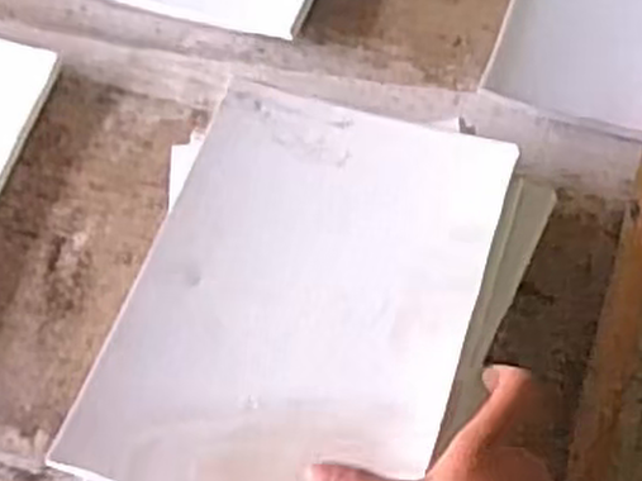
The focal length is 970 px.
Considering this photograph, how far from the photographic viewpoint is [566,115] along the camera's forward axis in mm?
725

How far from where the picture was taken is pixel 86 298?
0.730 meters

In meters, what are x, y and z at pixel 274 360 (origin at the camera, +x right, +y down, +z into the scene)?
(-0.026, 0.072, 0.584)

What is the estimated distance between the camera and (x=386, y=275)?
0.593 m

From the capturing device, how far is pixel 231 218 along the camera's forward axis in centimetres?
61.7

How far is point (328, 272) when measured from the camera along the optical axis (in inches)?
23.63

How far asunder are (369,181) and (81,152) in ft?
0.876

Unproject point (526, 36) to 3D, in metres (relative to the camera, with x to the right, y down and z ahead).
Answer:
(0.161, -0.160, 0.743)

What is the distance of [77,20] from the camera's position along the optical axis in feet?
2.691

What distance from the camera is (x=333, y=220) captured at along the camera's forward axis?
61.1cm

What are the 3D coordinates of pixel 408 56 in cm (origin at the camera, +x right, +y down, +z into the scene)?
(7.1, -14.7, 77.1)

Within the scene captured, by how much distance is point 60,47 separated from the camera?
2.654 ft

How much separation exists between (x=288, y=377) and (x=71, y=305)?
223 mm

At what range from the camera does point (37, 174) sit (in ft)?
2.528
